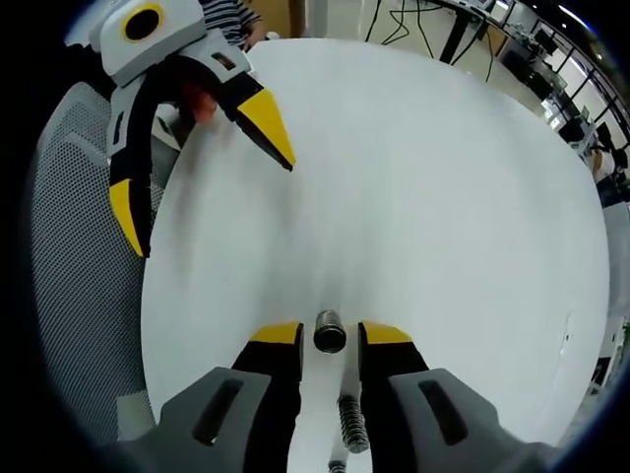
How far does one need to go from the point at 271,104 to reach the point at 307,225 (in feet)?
0.302

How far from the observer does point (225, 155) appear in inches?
7.09

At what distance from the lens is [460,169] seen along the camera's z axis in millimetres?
177

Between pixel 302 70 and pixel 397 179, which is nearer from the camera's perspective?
pixel 397 179

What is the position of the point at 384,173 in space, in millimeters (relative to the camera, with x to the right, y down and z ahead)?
(54, -52, 173)

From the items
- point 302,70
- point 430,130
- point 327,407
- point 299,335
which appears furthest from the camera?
point 302,70

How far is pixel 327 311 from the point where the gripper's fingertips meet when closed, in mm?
14

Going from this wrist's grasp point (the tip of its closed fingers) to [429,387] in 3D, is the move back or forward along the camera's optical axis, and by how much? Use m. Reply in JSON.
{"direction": "back", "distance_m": 0.079}

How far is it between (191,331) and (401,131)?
27.4 centimetres

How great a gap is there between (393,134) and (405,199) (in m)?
0.074

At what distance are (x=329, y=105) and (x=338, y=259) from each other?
0.537 ft

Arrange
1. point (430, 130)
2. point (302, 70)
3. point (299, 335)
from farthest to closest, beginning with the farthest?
point (302, 70) > point (430, 130) > point (299, 335)

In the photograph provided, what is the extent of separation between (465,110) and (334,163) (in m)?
0.225

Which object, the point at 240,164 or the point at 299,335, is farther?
the point at 240,164

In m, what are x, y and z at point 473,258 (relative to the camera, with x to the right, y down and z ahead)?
(0.137, 0.023, 0.153)

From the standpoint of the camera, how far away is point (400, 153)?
0.180 meters

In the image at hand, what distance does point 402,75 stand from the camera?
222 mm

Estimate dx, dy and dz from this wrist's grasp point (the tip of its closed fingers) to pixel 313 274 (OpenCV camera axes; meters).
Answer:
(-0.011, -0.032, 0.025)

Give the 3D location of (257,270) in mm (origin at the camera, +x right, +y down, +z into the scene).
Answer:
(-50, 28, 151)

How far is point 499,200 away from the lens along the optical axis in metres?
0.169

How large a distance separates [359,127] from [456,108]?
162 millimetres

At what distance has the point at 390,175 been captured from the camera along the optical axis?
173mm

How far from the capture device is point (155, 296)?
0.142m

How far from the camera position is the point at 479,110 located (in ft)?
0.693

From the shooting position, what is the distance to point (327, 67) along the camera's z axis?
22.2 centimetres

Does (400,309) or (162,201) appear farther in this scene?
(162,201)

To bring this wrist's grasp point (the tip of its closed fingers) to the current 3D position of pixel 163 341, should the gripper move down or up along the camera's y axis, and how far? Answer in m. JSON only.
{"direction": "down", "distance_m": 0.038}
